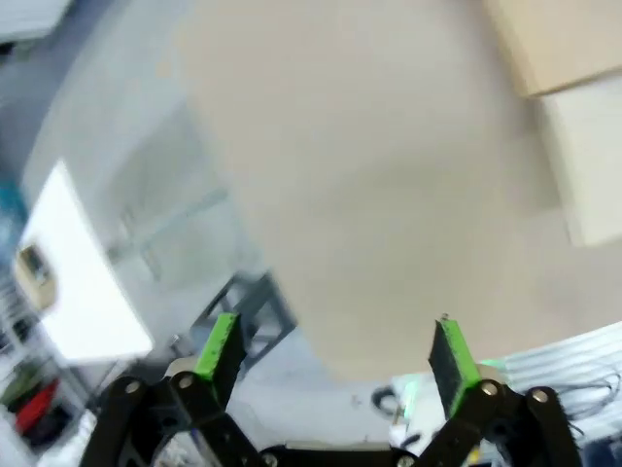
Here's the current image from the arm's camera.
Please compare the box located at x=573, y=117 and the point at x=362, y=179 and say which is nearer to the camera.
Comparing the box located at x=573, y=117 and the point at x=362, y=179, the smaller distance from the camera belongs to the box located at x=573, y=117.

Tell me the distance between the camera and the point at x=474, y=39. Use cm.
The range from the camera to the point at x=474, y=39 is 28.3 centimeters.

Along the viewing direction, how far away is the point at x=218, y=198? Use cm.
The camera sees the point at x=218, y=198 at a depth of 170.8 centimeters.

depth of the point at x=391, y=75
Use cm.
From where the picture was taken, the point at x=391, y=75 is about 33.6 centimeters away.

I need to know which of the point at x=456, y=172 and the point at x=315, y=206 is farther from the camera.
For the point at x=456, y=172 versus the point at x=315, y=206, the deeper object is the point at x=315, y=206.

